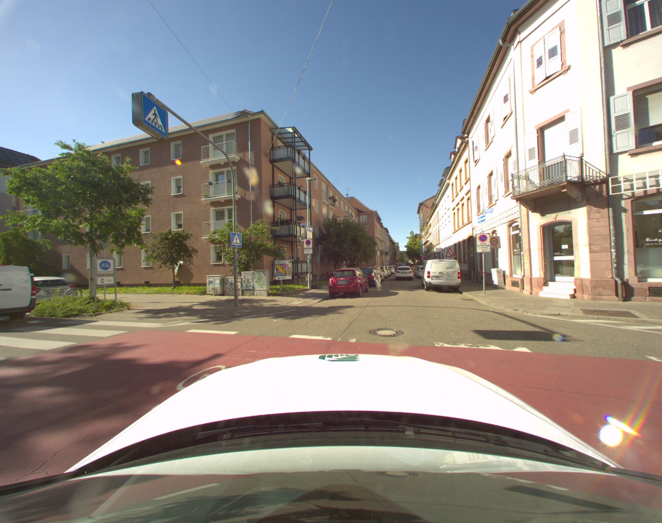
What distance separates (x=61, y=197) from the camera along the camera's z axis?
925 centimetres

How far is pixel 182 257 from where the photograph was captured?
1578 centimetres

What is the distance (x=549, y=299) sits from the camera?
948cm

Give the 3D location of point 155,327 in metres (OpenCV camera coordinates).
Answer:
(-5.22, 1.91, 7.17)

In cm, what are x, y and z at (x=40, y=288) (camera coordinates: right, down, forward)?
(-1001, 95, 839)

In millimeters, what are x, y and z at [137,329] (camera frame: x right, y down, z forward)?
(-5601, 1923, 6996)

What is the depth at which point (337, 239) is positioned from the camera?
2521cm

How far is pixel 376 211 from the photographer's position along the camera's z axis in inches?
2205

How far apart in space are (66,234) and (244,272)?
7775 mm

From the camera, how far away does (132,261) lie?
2085 cm

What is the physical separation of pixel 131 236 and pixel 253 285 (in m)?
6.17

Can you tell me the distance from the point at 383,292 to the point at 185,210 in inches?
644

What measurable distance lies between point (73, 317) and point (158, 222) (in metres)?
12.8

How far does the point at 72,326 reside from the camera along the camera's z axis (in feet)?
25.4

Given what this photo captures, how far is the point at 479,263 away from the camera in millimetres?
19011

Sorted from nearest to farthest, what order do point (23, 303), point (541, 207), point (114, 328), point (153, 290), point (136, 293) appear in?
point (114, 328)
point (23, 303)
point (541, 207)
point (136, 293)
point (153, 290)

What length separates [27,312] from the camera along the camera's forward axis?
810cm

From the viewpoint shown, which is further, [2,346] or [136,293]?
[136,293]

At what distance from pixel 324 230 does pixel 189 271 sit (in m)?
12.5

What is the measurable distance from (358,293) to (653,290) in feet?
33.9

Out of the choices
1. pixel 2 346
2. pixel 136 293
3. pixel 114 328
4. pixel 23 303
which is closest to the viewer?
pixel 2 346

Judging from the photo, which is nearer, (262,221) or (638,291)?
(638,291)

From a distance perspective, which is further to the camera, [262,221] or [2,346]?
[262,221]
